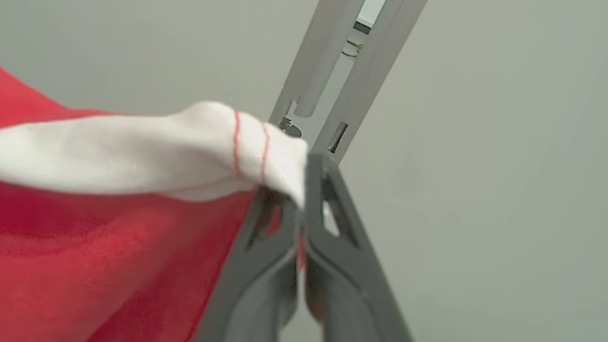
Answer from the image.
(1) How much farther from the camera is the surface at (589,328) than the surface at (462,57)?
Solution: 0.084 metres
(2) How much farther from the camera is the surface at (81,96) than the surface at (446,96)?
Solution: 0.087 metres
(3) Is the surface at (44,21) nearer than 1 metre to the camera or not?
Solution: yes
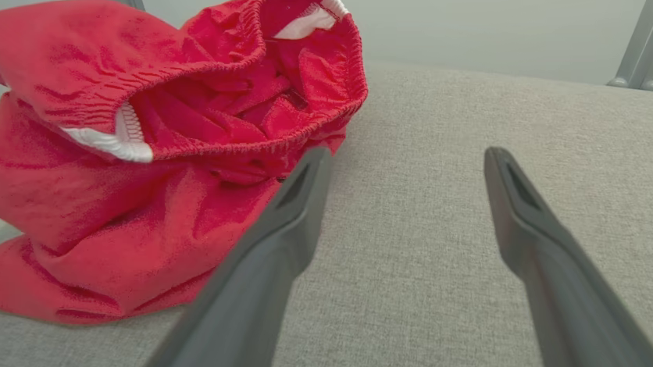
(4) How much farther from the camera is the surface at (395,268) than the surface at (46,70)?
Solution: 0.056 metres
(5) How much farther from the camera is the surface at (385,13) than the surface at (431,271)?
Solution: 0.467 metres
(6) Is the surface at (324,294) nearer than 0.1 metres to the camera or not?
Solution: no
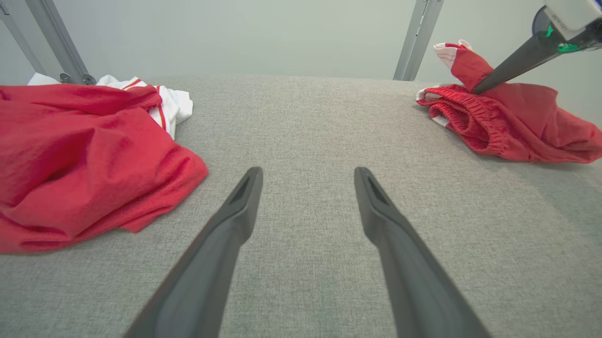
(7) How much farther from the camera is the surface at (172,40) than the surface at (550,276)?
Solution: 0.484 metres
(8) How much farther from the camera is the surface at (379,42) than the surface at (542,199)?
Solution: 0.458 metres
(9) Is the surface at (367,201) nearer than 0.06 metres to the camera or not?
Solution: no
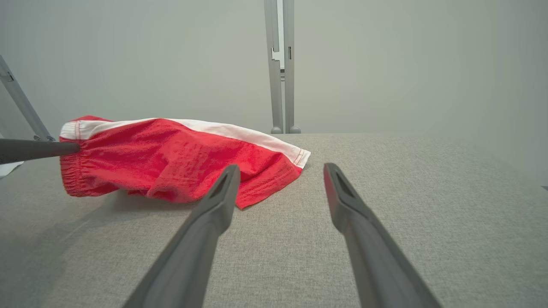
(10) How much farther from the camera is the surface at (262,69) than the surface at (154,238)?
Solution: 0.446 metres
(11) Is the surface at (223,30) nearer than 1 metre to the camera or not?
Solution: yes
